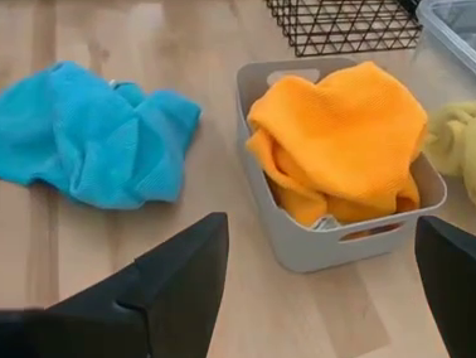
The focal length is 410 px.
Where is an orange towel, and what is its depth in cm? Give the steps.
Position in the image: (334, 143)
Opposite edges: (257, 159), (425, 130)
Span in the image = √((425 - 257)² + (159 - 130)²) = 170 px
Physical span ≈ 13.1 cm
Distance = focal length × physical span / span in the image = 410 × 13.1 / 170 = 31.6 cm
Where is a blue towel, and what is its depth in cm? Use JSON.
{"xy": [74, 132], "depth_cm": 33.9}
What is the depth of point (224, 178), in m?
0.397
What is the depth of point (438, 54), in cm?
39.0
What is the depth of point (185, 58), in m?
0.510
